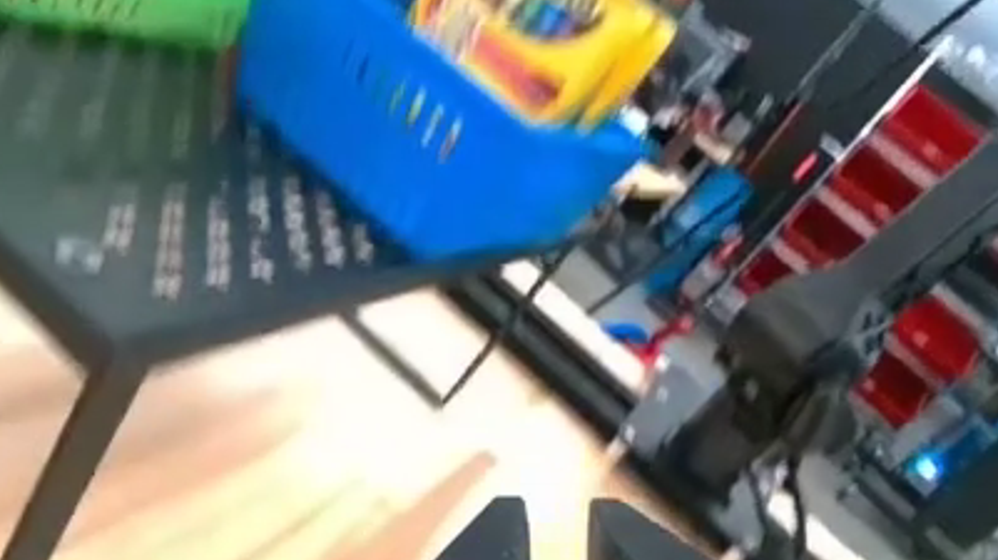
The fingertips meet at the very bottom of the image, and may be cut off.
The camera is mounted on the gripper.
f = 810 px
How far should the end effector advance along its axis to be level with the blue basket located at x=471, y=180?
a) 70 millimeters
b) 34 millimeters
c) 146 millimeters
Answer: c) 146 millimeters
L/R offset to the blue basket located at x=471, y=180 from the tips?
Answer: 15 millimeters to the left
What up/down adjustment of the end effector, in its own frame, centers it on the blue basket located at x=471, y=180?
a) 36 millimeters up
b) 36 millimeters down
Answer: a) 36 millimeters up
